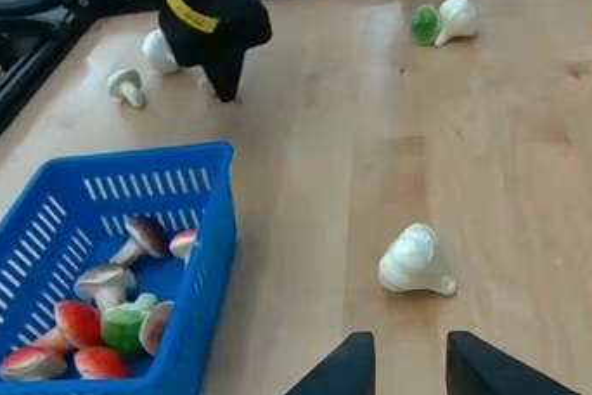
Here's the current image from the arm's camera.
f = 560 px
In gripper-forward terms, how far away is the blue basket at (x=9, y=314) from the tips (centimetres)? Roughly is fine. 15 centimetres
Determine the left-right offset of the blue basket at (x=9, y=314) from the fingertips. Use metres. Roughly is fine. Left: 0.18 metres
